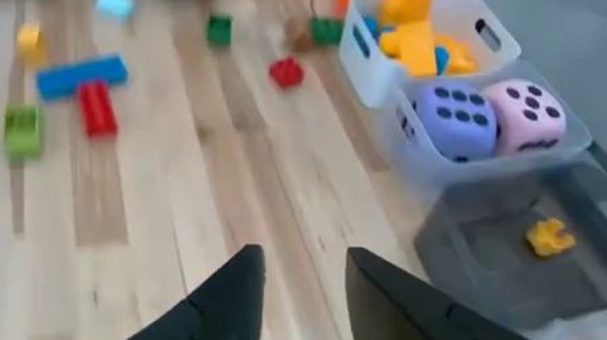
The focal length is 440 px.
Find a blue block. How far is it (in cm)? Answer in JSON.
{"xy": [59, 79], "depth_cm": 48.4}
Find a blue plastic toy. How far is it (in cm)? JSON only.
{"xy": [117, 2], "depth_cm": 57.2}
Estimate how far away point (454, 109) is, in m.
0.447
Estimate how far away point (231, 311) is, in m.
0.070
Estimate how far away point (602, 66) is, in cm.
230.0
